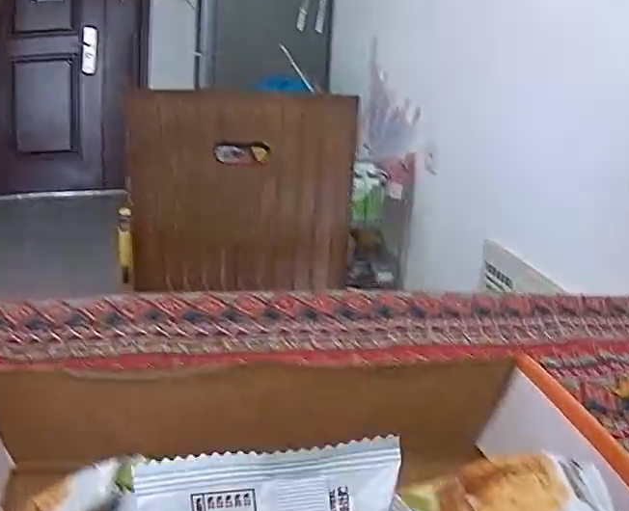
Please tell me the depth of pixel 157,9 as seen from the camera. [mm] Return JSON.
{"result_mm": 4479}

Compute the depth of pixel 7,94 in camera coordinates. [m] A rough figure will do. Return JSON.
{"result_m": 4.39}

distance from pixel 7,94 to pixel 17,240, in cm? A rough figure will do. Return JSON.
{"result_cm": 135}

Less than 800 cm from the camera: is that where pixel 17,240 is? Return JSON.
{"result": true}

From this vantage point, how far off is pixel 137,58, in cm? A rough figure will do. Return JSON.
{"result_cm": 457}

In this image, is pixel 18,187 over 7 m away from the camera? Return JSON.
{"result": false}

